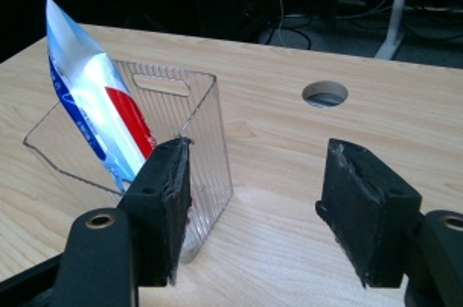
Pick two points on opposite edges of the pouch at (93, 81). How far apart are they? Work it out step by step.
Physical size ~ 4.4 cm
Edge pixels: (61, 102), (115, 69)
Size in pixels = sqrt((115 - 61)**2 + (102 - 69)**2) = 63 px
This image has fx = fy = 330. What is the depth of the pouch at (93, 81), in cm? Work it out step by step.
Distance from the camera = focal length * physical size / size in pixels = 330 * 4.4 / 63 = 23.0 cm
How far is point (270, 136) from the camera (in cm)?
33.6
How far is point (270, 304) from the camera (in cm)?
22.3
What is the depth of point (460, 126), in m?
0.304
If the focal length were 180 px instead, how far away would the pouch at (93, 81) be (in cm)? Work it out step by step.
Distance from the camera = focal length * physical size / size in pixels = 180 * 4.4 / 63 = 12.6 cm
